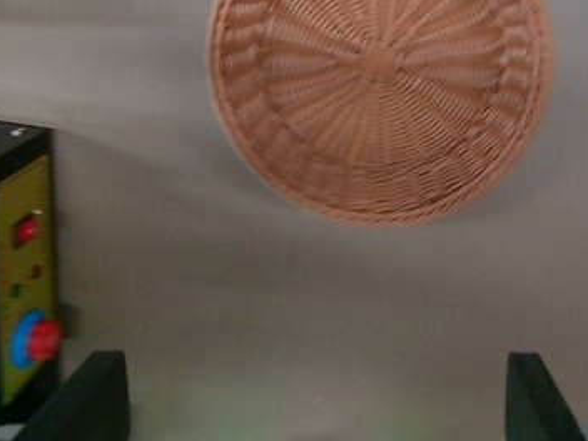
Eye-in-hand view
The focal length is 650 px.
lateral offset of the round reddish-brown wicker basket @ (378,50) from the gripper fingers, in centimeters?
2.2 cm right
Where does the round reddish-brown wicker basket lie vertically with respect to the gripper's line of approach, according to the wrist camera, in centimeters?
7.5 cm up
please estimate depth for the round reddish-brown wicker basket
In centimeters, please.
58.7 cm
